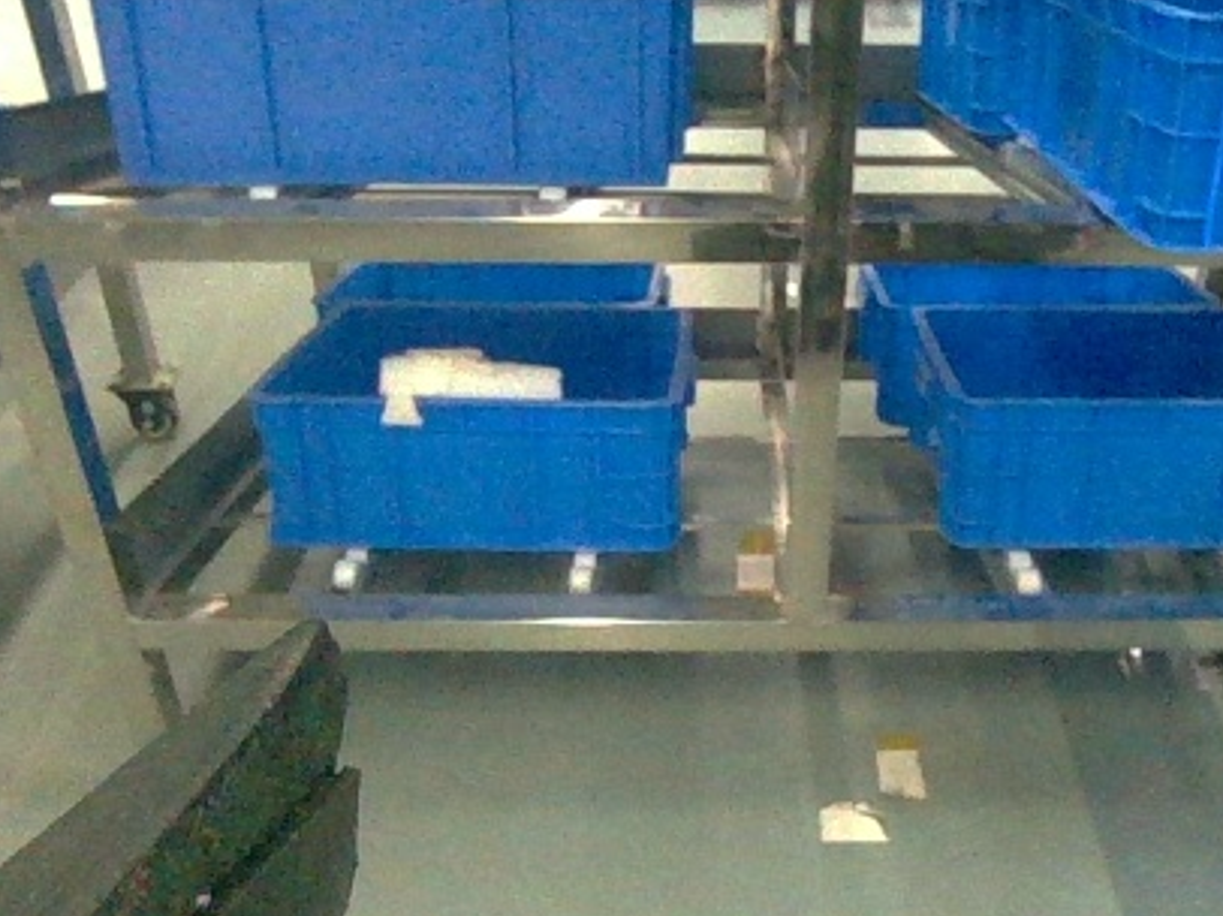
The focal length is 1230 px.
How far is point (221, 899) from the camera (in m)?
0.08
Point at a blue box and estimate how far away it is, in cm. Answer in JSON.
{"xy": [576, 474], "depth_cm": 120.4}
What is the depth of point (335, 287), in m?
1.59
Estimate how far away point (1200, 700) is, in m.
1.44
